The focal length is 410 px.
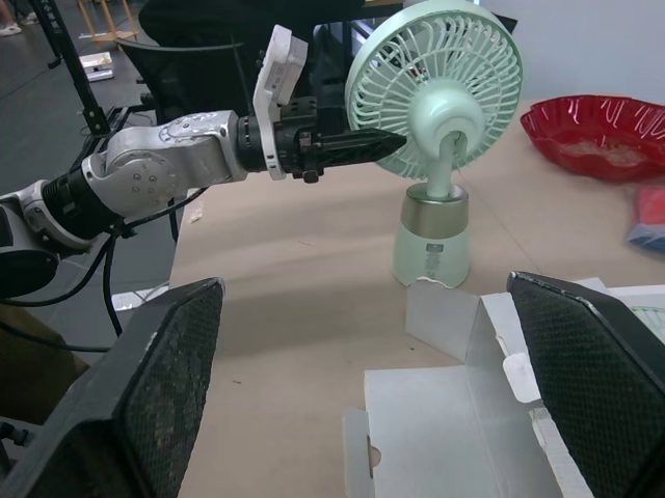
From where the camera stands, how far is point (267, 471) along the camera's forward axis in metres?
0.285

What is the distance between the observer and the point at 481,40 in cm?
30.3

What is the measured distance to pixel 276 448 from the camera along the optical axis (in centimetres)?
29.7

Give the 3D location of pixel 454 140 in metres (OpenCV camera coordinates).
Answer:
(0.096, -0.087, 0.322)

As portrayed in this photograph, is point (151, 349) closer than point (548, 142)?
Yes

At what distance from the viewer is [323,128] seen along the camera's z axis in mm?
334

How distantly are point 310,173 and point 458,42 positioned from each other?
150 mm

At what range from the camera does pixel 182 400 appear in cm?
7.2

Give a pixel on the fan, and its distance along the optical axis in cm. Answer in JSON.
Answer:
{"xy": [436, 93], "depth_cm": 30.3}

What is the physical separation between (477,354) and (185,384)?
28.5 cm

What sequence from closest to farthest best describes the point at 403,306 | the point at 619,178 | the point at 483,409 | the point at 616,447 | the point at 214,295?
the point at 616,447 → the point at 214,295 → the point at 483,409 → the point at 403,306 → the point at 619,178

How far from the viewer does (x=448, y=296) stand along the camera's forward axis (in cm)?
30.2

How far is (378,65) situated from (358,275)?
0.204m

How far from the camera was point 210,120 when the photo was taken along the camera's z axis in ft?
1.070

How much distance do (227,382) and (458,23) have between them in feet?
1.096

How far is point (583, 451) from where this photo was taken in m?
0.072

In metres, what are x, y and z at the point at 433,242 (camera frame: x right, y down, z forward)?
(0.091, -0.008, 0.370)

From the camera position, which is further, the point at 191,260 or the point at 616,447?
the point at 191,260

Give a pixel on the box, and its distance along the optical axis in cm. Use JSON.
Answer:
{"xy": [468, 414], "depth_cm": 30.6}
